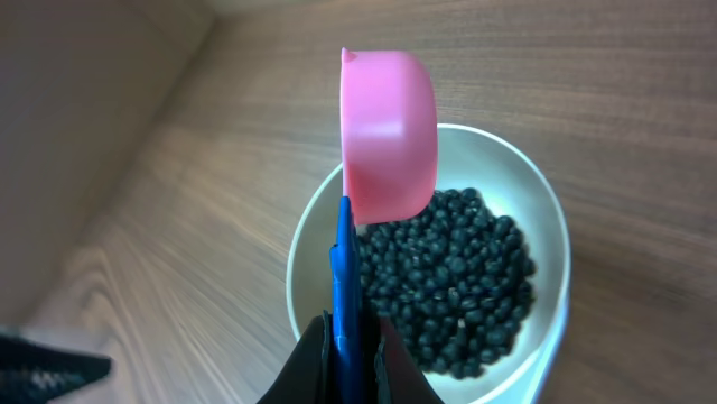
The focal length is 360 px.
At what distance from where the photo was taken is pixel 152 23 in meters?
0.73

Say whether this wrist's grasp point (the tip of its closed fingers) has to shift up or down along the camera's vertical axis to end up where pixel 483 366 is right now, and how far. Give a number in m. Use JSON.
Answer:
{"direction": "down", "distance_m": 0.061}

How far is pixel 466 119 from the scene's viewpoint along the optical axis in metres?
0.34

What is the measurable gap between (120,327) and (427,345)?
0.51 metres

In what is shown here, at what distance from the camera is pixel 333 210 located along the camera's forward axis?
0.27 m

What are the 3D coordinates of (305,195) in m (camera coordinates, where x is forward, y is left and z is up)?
(0.419, 0.057, 0.006)

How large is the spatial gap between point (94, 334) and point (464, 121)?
628mm

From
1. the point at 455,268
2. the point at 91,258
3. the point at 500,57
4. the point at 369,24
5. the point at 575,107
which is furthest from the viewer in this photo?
the point at 91,258

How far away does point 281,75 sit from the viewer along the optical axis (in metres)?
0.55

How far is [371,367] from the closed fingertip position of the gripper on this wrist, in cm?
1.8

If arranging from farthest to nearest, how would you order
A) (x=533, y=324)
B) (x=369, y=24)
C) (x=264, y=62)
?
(x=264, y=62), (x=369, y=24), (x=533, y=324)

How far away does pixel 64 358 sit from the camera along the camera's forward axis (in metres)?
0.21

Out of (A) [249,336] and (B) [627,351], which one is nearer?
(B) [627,351]

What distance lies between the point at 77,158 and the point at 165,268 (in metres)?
0.38

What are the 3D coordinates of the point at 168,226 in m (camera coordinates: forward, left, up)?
(0.565, 0.291, -0.039)

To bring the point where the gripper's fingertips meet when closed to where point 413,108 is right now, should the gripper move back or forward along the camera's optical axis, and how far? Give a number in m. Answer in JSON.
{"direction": "forward", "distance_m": 0.028}

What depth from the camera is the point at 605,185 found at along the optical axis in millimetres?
253

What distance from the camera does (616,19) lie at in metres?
0.29

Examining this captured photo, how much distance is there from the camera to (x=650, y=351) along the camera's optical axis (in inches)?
8.16

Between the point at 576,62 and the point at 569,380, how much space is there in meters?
0.24

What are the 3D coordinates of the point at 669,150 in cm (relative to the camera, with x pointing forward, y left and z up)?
(24.0, -21.0, 3.4)

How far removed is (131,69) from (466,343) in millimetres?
812

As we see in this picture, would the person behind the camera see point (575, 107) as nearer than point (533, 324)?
No

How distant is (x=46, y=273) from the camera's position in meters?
0.73

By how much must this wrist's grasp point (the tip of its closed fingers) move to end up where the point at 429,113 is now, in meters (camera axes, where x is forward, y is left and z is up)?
(0.031, -0.026, 0.065)

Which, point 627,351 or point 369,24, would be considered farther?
point 369,24

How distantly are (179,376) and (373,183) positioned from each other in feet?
1.36
